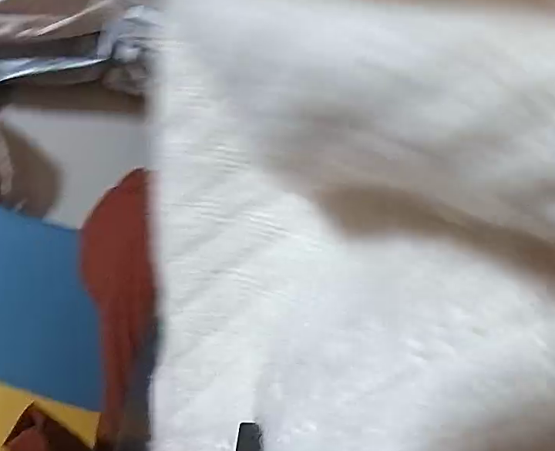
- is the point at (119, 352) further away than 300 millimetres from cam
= Yes.
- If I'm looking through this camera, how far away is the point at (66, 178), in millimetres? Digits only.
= 1197
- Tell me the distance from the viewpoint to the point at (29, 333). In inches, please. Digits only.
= 36.8
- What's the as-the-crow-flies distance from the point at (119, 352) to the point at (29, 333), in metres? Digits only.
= 0.508
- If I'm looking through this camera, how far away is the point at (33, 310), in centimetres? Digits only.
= 93.9
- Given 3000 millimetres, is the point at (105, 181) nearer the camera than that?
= Yes.
